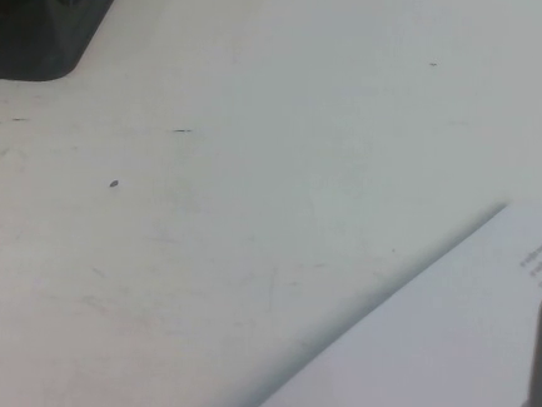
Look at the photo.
1. Of the two, the spot at [368, 307] and the printed sheet near [437, 397], which is closest to the camera? Not visible? Then just say NOT_FOUND.
The printed sheet near [437, 397] is closest.
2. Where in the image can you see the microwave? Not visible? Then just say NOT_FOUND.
NOT_FOUND
